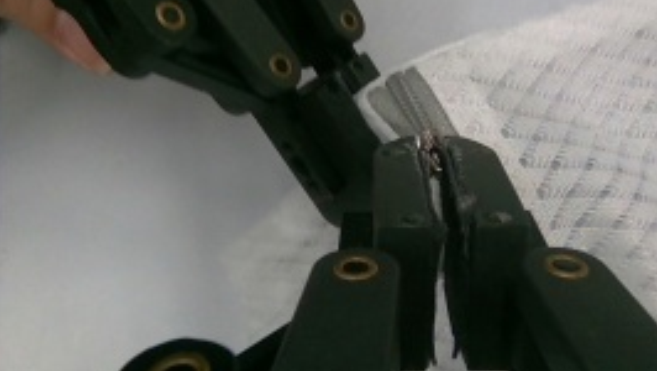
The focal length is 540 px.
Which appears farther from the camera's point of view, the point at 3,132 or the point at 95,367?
the point at 3,132

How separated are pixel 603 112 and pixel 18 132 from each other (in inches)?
8.69

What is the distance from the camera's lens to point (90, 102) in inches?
8.89

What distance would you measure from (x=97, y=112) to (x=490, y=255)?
19.0cm

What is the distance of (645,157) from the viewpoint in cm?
13.6

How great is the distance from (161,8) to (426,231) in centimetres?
6.6

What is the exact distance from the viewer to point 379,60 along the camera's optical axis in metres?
0.19

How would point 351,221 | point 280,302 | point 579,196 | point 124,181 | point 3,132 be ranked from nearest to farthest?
point 351,221, point 579,196, point 280,302, point 124,181, point 3,132

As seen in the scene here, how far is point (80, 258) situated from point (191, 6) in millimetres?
116

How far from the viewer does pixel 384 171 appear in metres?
0.09

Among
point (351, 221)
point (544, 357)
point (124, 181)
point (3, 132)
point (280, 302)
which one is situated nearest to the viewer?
point (544, 357)

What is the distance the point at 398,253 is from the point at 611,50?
0.397 feet

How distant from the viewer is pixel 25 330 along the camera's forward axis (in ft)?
0.62

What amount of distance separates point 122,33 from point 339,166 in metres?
0.05

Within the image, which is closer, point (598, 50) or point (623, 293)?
point (623, 293)

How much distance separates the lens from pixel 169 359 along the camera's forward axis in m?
0.06

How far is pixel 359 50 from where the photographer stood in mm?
192

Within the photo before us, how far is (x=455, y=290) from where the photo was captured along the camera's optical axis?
8.2 cm

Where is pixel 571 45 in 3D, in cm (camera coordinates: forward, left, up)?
(15.7, -7.5, 4.3)

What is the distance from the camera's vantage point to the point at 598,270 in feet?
0.22

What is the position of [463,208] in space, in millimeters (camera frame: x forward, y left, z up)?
(77, -20, -3)

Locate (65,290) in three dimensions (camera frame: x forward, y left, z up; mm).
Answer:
(189, 85, -34)

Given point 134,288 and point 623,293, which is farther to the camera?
point 134,288
